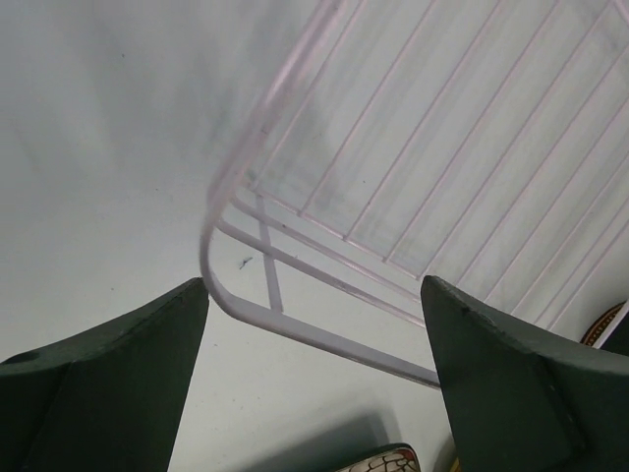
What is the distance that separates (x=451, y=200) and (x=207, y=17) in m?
0.172

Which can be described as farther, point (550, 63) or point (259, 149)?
point (550, 63)

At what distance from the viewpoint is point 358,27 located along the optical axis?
0.632 ft

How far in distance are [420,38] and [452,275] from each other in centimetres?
15.3

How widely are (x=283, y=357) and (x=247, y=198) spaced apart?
107 millimetres

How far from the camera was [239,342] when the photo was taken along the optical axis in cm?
23.0

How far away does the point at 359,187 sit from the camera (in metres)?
0.223

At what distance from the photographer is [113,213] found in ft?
0.601

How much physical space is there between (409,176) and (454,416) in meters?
0.149

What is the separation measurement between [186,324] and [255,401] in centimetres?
14.8

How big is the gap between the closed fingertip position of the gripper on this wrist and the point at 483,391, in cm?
7.4

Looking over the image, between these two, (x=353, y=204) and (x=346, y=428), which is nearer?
(x=353, y=204)

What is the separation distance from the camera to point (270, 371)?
9.61 inches

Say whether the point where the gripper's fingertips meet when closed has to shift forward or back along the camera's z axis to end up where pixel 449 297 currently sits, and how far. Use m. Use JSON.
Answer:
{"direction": "back", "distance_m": 0.033}

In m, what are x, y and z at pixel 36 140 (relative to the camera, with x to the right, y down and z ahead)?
(-0.122, -0.040, 0.163)

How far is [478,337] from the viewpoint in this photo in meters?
0.094

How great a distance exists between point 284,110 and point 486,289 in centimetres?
19.7

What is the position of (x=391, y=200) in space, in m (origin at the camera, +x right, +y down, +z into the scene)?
(0.043, -0.020, 0.232)

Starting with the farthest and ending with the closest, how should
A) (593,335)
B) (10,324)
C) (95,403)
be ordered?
1. (593,335)
2. (10,324)
3. (95,403)

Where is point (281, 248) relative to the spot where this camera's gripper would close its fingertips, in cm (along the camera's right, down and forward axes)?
(-2.0, -0.9, 6.9)

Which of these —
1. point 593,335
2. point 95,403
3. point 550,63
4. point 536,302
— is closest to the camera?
point 95,403

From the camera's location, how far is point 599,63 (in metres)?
0.249

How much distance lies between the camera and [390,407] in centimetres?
29.3

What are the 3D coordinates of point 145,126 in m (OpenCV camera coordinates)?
(-0.081, -0.049, 0.176)

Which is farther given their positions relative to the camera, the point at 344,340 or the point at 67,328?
the point at 344,340

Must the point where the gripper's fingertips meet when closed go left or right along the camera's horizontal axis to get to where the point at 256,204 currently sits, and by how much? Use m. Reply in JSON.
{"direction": "left", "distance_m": 0.033}

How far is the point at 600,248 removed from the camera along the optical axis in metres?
0.313
